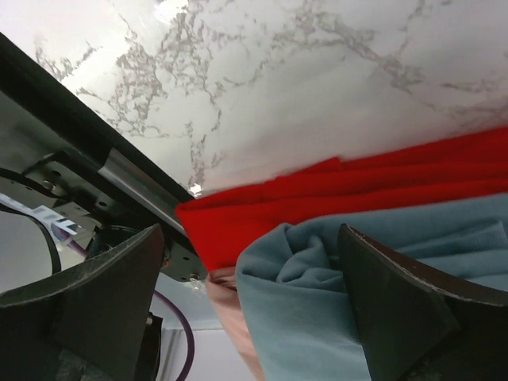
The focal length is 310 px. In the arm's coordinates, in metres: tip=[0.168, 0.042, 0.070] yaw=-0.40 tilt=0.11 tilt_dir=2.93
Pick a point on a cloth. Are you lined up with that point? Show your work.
Cloth: at (294, 297)
Spot straight below the gripper: (259, 145)
Gap right in the picture ≈ 0.023 m
Gap up in the picture ≈ -0.008 m
Picture right, in the arm's axes = (cos(yaw), sin(yaw)) = (cos(-0.40), sin(-0.40)) = (0.921, -0.389)
Picture up, in the arm's axes = (-sin(yaw), cos(yaw)) = (0.389, 0.921)
Move = gap right × picture right + gap up × picture up = 0.023 × (0.921, -0.389) + (-0.008) × (0.389, 0.921) = (0.018, -0.016) m
New position = tip + move = (0.168, 0.042) + (0.018, -0.016) = (0.186, 0.026) m
Length of the move = √(0.018² + (-0.016)²) = 0.024 m
Lined up (within 0.02 m)? 0.024 ≥ 0.02, so no
